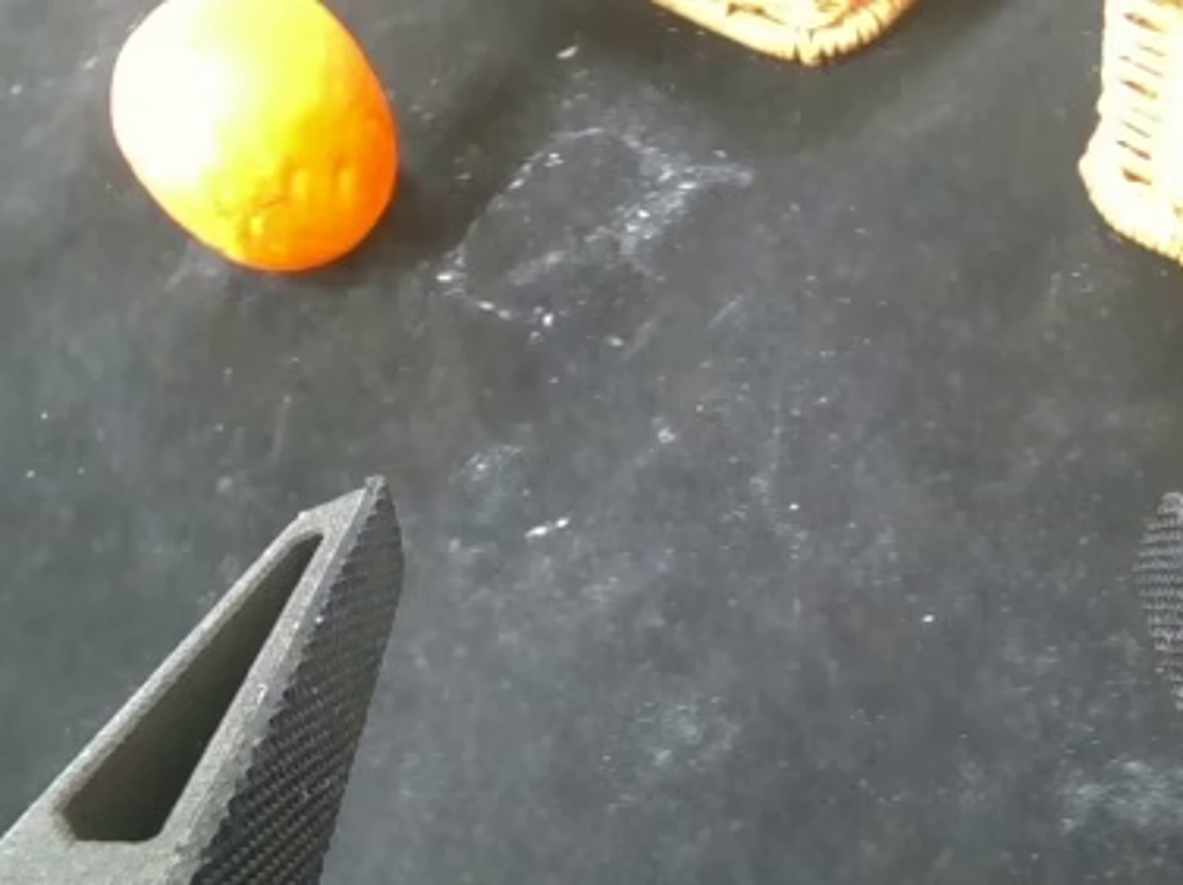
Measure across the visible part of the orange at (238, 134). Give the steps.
Real size: about 7.5 cm
Edges: (114, 134), (393, 134)
Size in the image = 393 - 114 = 279 px
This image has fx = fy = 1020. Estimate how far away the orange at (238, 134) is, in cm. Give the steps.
Depth = focal length * real size / size in the image = 1020 * 7.5 / 279 = 27.4 cm
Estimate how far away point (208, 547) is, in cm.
28.1
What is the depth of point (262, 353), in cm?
31.1
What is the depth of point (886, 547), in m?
0.218
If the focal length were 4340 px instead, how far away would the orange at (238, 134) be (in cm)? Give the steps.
Depth = focal length * real size / size in the image = 4340 * 7.5 / 279 = 116.7 cm
